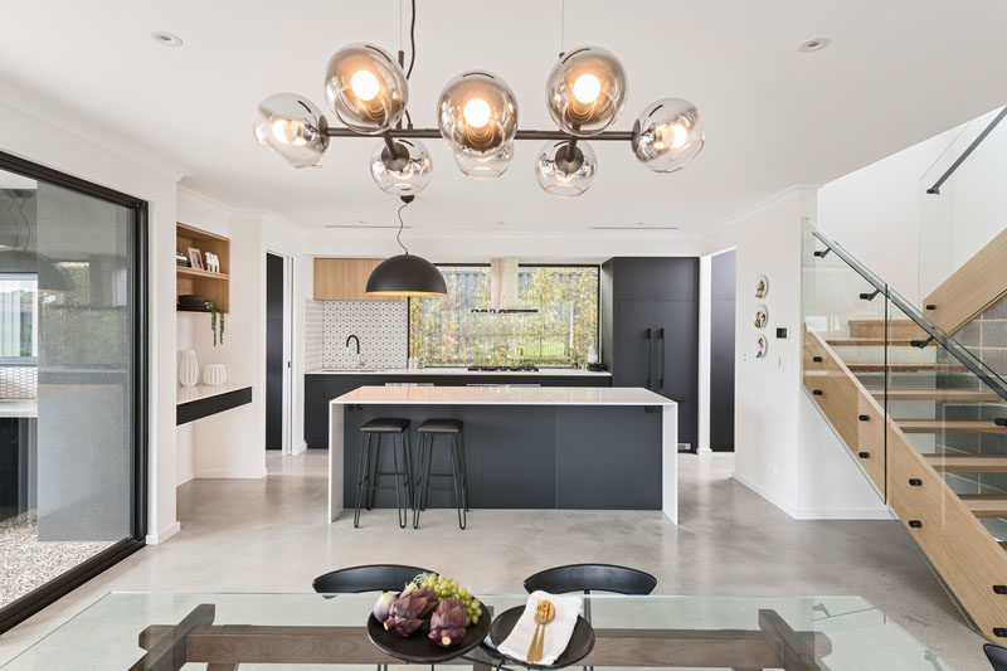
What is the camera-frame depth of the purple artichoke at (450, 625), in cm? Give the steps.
Edges: (447, 598), (447, 647)
True span parallel to the image plane ≈ 11.4 cm
Span in pixels = 647 - 598 = 49 px
Focal length ≈ 540 px
Depth = focal length × true span / span in pixels = 540 × 11.4 / 49 = 125.6 cm
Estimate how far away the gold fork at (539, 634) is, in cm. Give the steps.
Edges: (547, 599), (535, 664)
True span parallel to the image plane ≈ 17.2 cm
Span in pixels = √((547 - 535)² + (664 - 599)²) = 66 px
Depth = focal length × true span / span in pixels = 540 × 17.2 / 66 = 140.7 cm
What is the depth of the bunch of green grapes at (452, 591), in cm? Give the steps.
Edges: (417, 576), (478, 621)
True span parallel to the image plane ≈ 18.7 cm
Span in pixels = √((478 - 417)² + (621 - 576)²) = 76 px
Depth = focal length × true span / span in pixels = 540 × 18.7 / 76 = 132.9 cm
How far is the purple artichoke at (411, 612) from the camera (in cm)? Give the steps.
Edges: (424, 587), (403, 636)
True span parallel to the image plane ≈ 12.7 cm
Span in pixels = √((424 - 403)² + (636 - 587)²) = 53 px
Depth = focal length × true span / span in pixels = 540 × 12.7 / 53 = 129.4 cm
